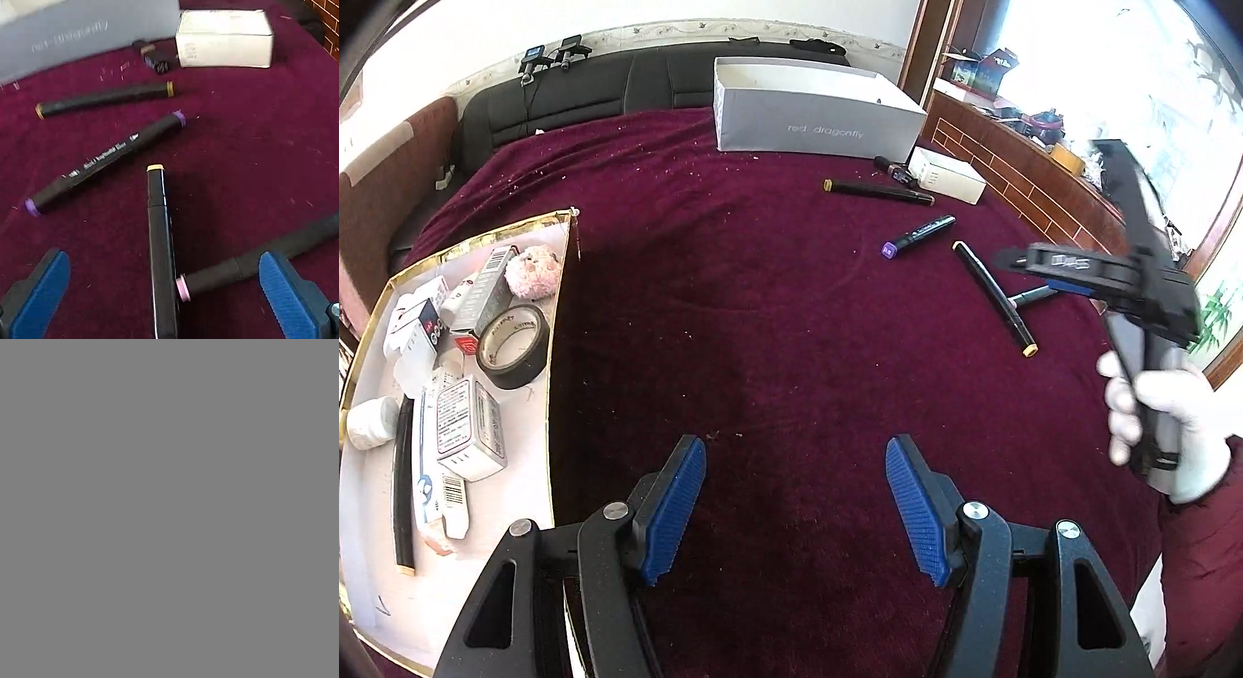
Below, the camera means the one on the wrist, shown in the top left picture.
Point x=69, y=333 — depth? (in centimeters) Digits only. 14.5
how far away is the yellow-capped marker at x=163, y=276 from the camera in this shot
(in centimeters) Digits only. 15.1
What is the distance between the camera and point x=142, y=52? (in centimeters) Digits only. 30.3
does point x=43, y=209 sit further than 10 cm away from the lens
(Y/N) Y.
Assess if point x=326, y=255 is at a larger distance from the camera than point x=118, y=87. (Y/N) N.
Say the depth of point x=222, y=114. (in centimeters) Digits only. 24.4
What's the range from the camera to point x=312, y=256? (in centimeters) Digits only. 15.6
